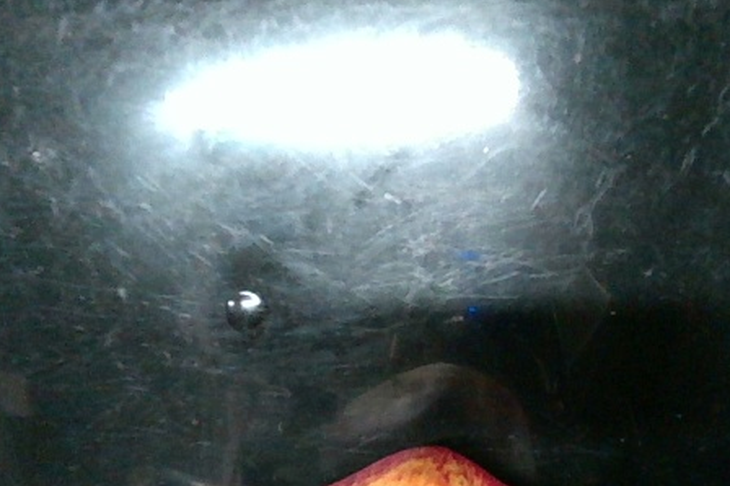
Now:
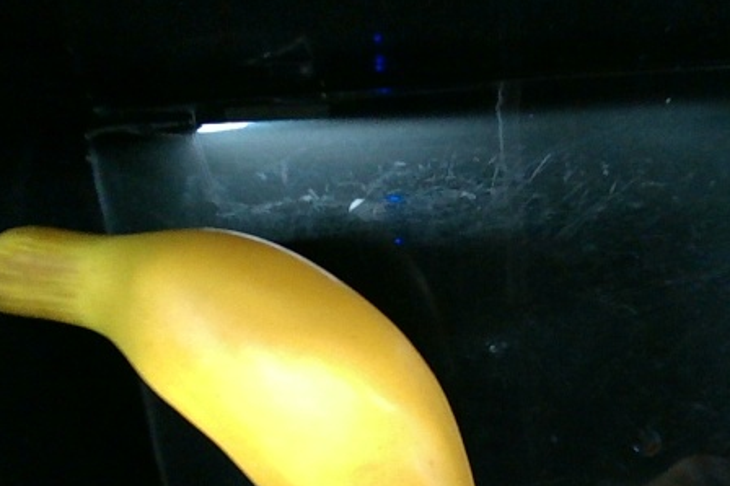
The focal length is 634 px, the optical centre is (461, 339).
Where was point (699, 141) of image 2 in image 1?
out of view
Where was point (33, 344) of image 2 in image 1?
out of view
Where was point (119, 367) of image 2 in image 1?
out of view
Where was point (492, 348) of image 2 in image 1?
[37, 157]
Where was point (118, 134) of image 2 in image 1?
out of view
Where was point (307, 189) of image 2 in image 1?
out of view
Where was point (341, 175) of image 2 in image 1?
out of view
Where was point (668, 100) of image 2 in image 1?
out of view
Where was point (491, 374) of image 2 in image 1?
[37, 193]
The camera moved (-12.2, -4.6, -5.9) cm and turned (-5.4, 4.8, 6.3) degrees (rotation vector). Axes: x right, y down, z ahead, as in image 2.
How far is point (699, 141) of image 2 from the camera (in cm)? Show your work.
Match in image 1: out of view, so can't triangulate
Depth ≈ 17.7 cm
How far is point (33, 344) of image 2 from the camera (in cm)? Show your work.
Match in image 1: out of view, so can't triangulate
Depth ≈ 14.1 cm
